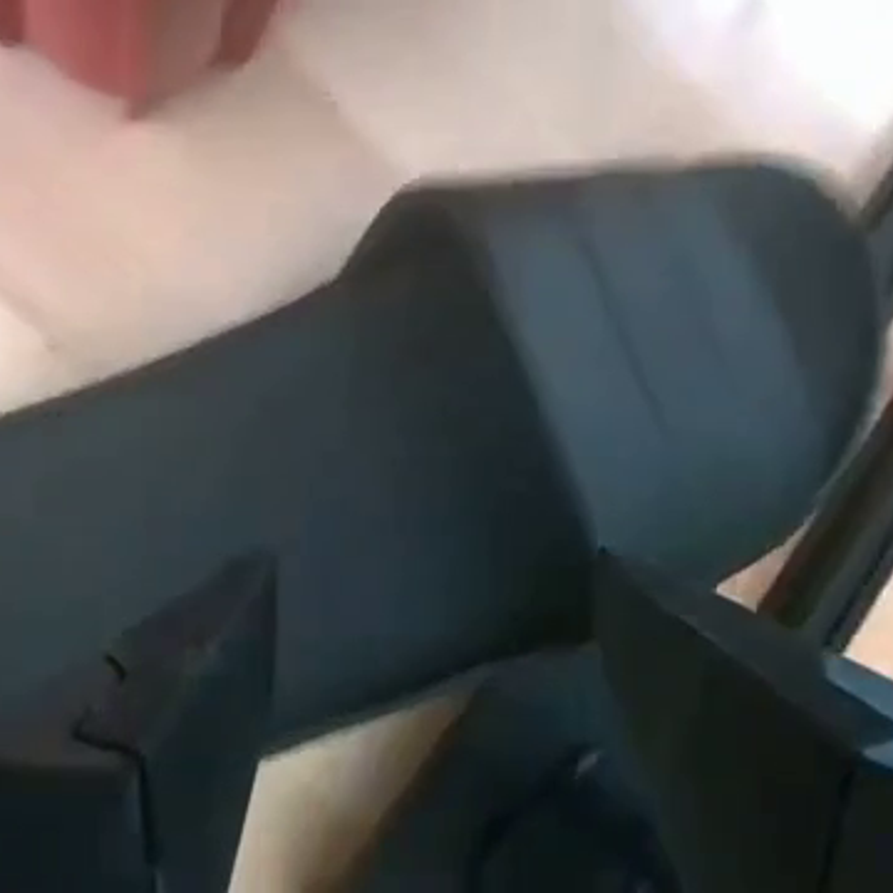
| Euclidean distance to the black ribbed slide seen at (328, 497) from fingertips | 6.8cm |
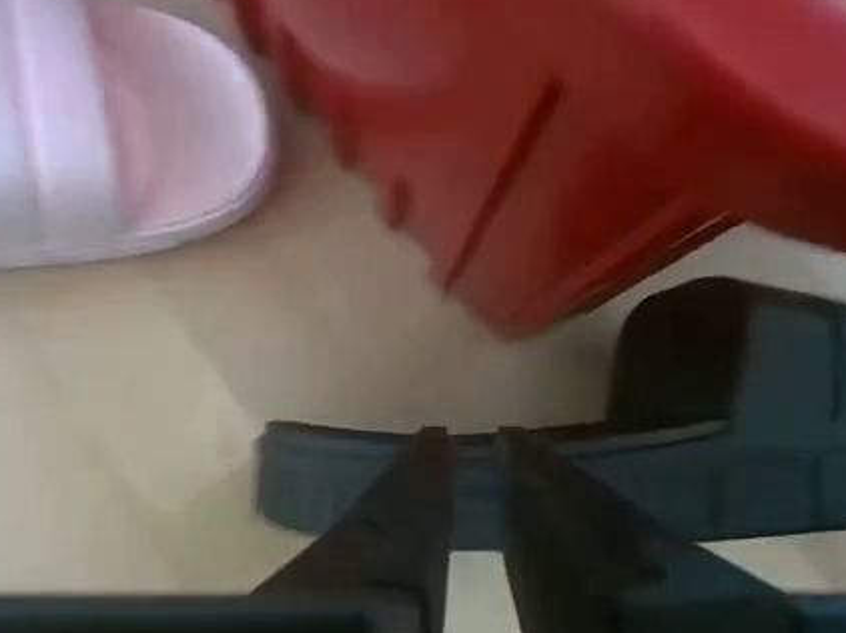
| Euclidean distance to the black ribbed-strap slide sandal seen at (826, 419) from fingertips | 11.0cm |
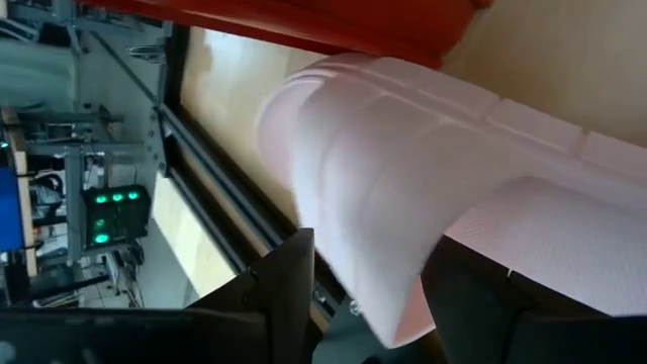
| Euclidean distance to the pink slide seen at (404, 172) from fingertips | 3.1cm |
